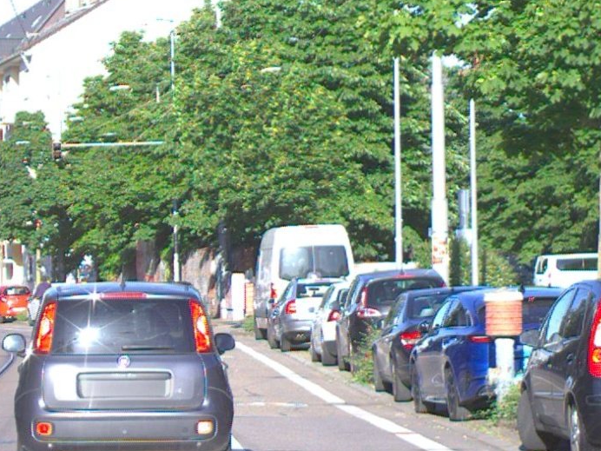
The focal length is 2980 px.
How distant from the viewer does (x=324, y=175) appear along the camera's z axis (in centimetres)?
7404

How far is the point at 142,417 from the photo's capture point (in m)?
21.0

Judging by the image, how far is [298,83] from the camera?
74346 millimetres

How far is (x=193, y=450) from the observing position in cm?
2100

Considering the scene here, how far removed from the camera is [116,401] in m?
20.9

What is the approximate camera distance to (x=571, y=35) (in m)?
28.1

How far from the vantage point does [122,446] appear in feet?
68.5
